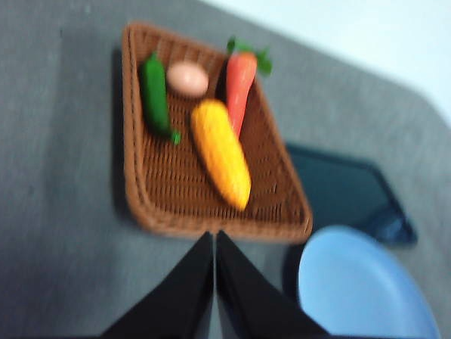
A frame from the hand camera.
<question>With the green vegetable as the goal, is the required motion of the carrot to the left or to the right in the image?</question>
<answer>Left.</answer>
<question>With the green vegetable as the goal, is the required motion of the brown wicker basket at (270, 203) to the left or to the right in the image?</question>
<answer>Left.</answer>
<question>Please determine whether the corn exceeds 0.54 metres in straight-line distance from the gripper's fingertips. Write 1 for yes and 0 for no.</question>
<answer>0</answer>
